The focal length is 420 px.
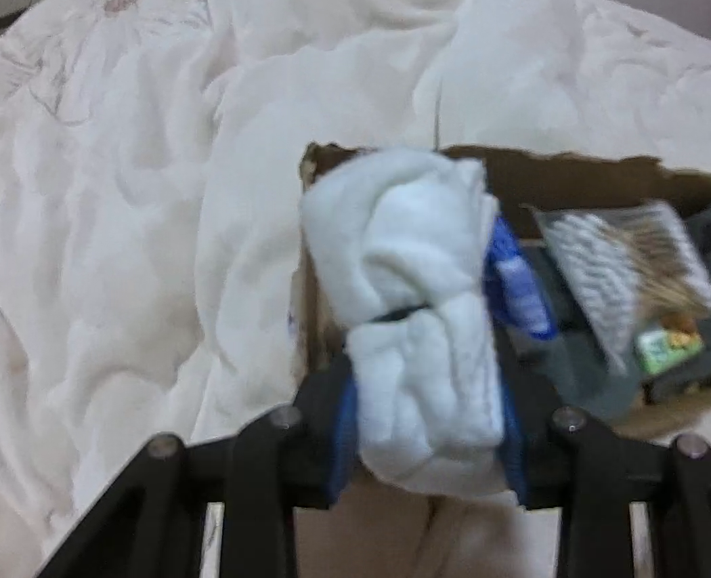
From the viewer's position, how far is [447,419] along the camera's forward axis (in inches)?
3.32

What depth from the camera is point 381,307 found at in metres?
0.101

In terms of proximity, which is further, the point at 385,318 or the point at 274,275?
the point at 274,275

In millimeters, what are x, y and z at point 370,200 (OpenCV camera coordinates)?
(4, -23, 108)

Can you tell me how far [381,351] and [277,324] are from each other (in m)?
0.116

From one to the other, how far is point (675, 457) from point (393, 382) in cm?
6.3

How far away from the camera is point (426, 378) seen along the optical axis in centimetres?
9.0

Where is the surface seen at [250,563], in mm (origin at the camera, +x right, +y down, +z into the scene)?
(-17, 39, 49)

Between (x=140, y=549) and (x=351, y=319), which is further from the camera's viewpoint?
(x=351, y=319)

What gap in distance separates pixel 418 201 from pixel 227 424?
0.143 meters

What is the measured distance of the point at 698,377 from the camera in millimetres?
152

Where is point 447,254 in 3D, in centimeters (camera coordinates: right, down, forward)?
(2.2, -0.8, 9.9)

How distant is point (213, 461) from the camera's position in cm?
7.6

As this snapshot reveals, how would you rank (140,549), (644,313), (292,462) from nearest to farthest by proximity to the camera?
1. (140,549)
2. (292,462)
3. (644,313)

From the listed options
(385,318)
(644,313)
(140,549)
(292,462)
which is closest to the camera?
(140,549)

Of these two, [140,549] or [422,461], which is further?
[422,461]

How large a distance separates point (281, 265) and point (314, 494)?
0.513 feet

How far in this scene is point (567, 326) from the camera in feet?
0.501

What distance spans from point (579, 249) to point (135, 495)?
171mm

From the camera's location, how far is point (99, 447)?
0.175 metres

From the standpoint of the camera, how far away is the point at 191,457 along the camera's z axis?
0.076 metres

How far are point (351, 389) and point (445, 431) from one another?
0.076 feet

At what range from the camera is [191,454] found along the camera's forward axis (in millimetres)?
77
